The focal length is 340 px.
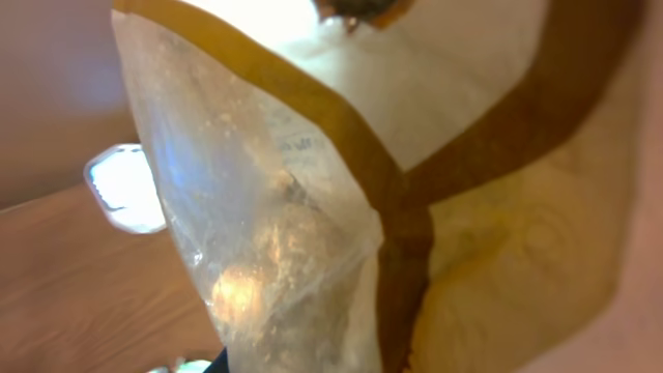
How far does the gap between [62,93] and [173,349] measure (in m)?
0.40

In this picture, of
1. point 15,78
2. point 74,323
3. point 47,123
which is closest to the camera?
point 15,78

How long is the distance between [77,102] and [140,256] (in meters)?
0.26

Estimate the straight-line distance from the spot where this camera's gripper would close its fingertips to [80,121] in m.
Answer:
0.58

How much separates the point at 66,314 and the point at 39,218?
0.664 feet

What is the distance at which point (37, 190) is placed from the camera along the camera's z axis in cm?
63.8

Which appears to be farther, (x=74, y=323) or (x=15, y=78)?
(x=74, y=323)

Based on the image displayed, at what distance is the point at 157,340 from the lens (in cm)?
51.3

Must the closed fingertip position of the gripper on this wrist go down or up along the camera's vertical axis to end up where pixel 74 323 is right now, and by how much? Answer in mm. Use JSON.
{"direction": "down", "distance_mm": 196}

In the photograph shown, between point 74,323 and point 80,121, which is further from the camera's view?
point 74,323

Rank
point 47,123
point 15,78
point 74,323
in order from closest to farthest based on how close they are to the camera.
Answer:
point 15,78 → point 47,123 → point 74,323

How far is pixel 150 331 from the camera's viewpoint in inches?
20.46

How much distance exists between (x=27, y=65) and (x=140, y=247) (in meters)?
0.30

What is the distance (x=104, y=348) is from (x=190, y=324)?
0.509 ft

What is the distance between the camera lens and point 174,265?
0.54 metres

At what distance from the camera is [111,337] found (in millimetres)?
532

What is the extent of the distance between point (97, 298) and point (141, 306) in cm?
8.8

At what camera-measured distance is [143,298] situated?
1.764ft

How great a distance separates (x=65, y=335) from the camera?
1.806 feet

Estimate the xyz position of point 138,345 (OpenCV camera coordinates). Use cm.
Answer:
(-29.6, 24.9, 51.7)

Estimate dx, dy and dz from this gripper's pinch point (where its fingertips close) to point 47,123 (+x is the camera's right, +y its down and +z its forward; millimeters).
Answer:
(-422, -127, 404)

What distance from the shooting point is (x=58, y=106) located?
476mm

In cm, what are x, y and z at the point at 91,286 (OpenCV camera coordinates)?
(-40.3, 17.2, 56.6)

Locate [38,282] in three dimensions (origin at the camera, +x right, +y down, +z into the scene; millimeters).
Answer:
(-516, 173, 593)

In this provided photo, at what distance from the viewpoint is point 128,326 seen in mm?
529
